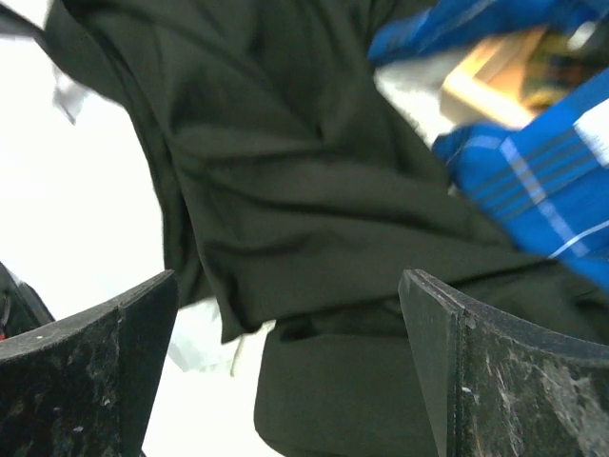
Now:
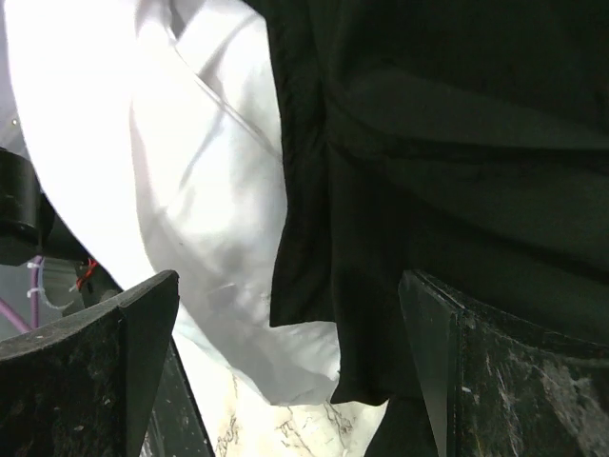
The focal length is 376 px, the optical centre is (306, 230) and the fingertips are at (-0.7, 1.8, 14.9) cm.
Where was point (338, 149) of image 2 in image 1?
[181, 170]
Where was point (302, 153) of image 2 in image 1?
[163, 178]
